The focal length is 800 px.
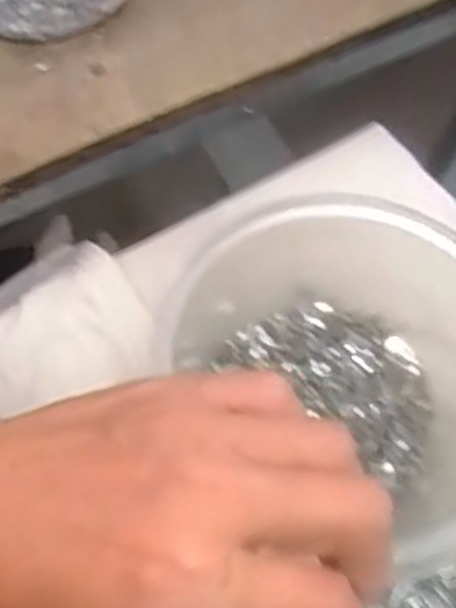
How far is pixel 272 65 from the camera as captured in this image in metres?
0.41

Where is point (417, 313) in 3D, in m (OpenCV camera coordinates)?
(0.089, 0.007, 0.393)

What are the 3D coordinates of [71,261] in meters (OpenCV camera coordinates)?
(-0.080, -0.020, 0.407)

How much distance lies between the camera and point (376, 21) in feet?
1.41

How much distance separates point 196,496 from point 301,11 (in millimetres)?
308

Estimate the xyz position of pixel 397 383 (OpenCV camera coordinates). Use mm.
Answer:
(73, 36, 354)

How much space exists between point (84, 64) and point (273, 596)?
0.30 meters

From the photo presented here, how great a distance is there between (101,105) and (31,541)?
0.865 feet

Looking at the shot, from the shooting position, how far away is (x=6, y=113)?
0.38 meters

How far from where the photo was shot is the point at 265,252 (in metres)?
0.40

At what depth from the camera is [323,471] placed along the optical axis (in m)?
0.19

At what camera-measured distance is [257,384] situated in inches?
8.25

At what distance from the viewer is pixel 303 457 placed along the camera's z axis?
0.634ft

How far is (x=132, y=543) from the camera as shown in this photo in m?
0.17

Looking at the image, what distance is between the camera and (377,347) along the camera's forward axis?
36.1cm
